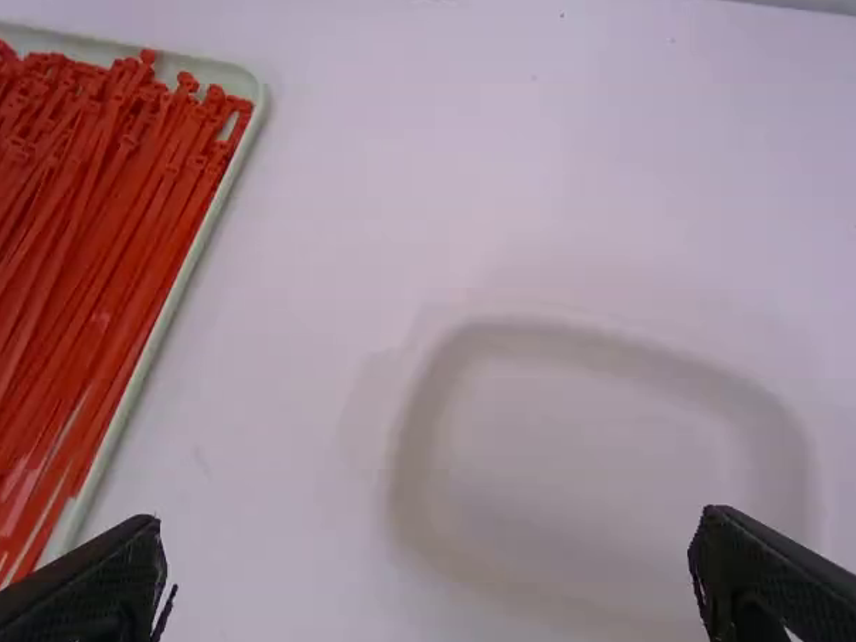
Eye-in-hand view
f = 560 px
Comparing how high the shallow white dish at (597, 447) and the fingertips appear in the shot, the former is higher.
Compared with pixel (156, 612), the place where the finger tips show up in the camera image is higher.
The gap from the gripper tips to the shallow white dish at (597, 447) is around 21.2 centimetres.
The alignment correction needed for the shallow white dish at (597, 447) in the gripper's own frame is 8.6 centimetres right and 10.3 centimetres down.
